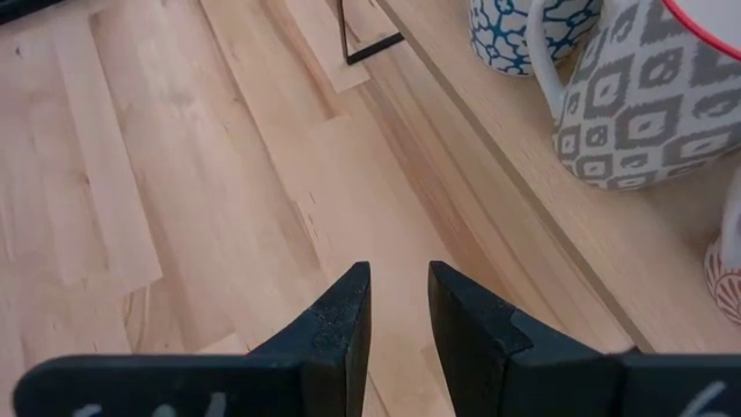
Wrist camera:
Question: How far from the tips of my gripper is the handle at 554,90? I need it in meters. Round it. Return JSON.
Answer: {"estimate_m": 0.14}

